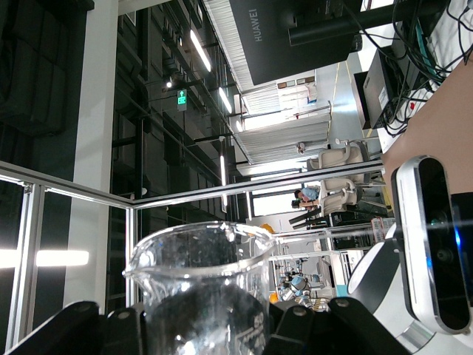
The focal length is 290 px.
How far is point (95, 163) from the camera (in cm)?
262.3
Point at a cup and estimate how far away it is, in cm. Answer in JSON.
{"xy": [201, 274], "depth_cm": 9.3}
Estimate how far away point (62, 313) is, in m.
0.093
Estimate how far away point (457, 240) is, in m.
0.195
